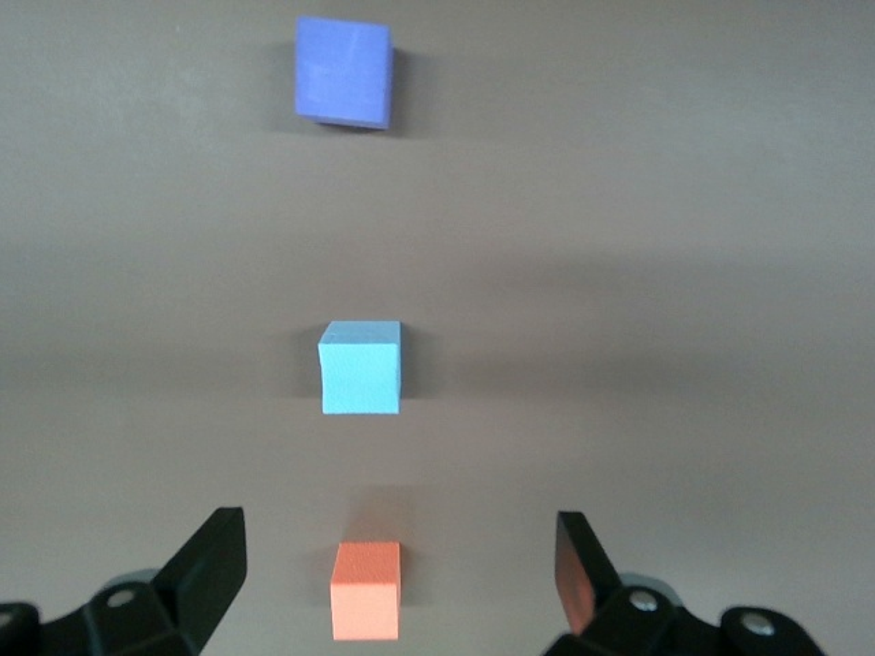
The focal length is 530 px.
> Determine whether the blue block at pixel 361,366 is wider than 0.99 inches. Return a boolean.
true
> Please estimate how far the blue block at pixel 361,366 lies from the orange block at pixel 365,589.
The distance is about 9 inches.
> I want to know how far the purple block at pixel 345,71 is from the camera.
14 inches.
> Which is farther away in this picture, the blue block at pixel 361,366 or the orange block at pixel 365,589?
It would be the orange block.
